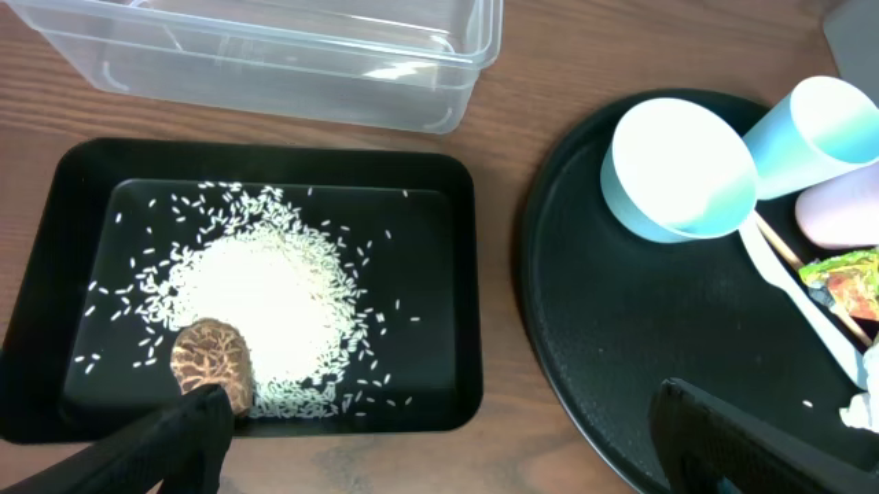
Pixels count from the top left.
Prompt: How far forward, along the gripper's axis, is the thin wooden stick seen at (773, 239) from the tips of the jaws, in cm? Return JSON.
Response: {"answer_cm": 26.9}

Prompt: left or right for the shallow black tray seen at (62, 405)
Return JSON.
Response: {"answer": "left"}

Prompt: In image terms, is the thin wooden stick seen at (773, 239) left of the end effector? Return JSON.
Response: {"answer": false}

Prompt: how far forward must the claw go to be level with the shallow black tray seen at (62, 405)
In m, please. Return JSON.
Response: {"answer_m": 0.128}

